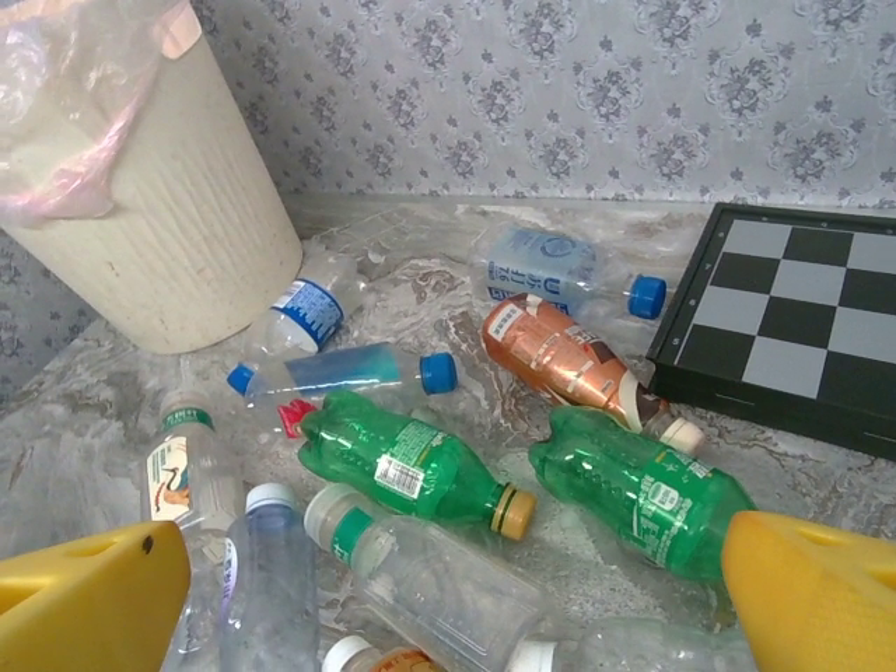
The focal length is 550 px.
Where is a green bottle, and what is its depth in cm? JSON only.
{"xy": [669, 504], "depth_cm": 27.8}
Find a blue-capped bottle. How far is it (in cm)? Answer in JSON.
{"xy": [574, 273], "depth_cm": 42.0}
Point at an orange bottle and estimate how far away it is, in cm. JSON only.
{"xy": [536, 342], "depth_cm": 37.9}
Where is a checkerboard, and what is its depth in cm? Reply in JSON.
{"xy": [776, 336], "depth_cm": 35.0}
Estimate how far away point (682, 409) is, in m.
0.378
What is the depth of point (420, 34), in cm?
54.6
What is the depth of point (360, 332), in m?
0.524
